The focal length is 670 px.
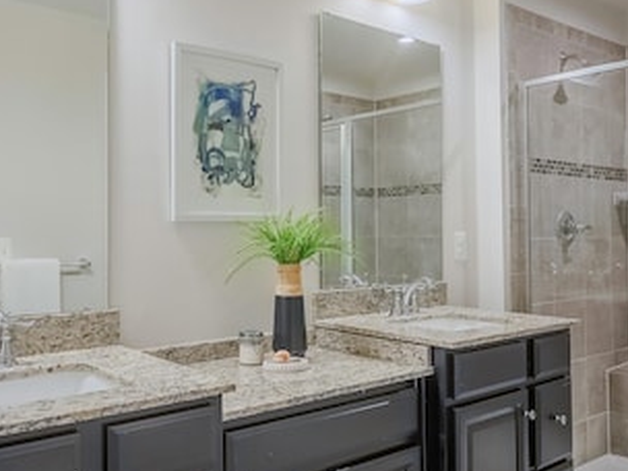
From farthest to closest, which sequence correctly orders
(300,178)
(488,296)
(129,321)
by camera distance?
1. (488,296)
2. (300,178)
3. (129,321)

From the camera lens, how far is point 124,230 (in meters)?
1.96

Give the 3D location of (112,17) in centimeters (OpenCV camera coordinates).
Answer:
(-60, -65, 192)

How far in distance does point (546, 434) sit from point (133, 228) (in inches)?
61.9

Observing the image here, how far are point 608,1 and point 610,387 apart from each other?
2.03 meters

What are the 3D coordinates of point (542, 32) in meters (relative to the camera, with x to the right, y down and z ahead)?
(1.09, -0.99, 3.32)

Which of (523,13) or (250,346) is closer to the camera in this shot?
(250,346)

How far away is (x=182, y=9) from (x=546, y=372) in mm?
1737

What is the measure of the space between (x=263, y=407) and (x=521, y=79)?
2.21m

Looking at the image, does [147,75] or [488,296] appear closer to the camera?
[147,75]

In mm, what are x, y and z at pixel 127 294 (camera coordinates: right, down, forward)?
(-561, 175, 1966)

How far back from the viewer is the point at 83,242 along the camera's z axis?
1856mm

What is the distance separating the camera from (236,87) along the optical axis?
7.26ft

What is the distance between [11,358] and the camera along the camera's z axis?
5.39 feet

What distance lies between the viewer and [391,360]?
84.7 inches

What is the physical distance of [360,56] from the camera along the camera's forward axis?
2629 millimetres

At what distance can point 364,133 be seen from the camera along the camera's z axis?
2.64 meters

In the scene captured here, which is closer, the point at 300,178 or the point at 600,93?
the point at 300,178

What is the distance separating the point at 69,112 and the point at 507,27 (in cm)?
210

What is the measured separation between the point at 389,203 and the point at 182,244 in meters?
0.97

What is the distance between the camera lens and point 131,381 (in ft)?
4.96

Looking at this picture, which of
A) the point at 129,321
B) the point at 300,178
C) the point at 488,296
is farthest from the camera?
the point at 488,296

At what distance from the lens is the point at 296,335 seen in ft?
6.97
